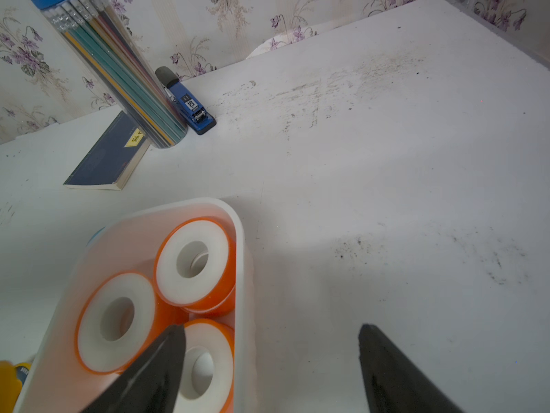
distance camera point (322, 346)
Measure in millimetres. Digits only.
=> 188
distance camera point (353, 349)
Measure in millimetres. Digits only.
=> 182
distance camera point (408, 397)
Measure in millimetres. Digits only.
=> 65
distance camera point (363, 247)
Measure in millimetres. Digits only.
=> 221
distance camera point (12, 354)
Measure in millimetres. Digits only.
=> 247
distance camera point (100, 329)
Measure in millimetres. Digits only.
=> 180
